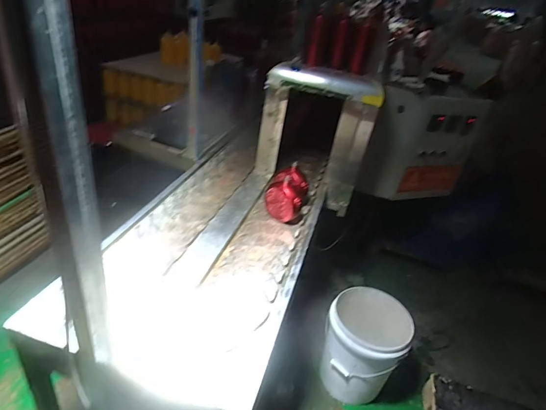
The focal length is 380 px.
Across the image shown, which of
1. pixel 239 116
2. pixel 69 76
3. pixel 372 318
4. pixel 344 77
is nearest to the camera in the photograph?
pixel 69 76

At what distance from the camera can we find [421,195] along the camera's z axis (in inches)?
70.10

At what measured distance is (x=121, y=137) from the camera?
5.694 feet

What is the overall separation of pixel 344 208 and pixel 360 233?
0.873 m

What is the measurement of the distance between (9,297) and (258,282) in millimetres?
1165

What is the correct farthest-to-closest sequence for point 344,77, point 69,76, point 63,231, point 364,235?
1. point 364,235
2. point 344,77
3. point 63,231
4. point 69,76

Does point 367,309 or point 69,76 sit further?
point 367,309

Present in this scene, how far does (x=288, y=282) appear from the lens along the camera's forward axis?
100.7 centimetres

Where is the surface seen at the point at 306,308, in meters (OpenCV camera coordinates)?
(0.173, 0.533, 1.931)

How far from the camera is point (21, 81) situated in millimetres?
401

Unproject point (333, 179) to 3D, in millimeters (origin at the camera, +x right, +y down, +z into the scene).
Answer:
(243, -101, 1509)

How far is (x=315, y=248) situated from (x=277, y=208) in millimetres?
795

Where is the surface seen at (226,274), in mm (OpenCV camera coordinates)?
(-124, 186, 1006)

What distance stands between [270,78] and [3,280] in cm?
139.2

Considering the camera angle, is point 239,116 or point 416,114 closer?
point 416,114

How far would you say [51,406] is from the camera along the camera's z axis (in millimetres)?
925

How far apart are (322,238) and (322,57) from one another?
0.959m

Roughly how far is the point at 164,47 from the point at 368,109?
1596mm

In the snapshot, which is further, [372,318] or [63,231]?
[372,318]

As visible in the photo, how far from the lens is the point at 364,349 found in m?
1.359

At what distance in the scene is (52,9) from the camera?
0.382 m

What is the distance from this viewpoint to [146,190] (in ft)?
7.914

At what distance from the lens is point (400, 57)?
157.3cm
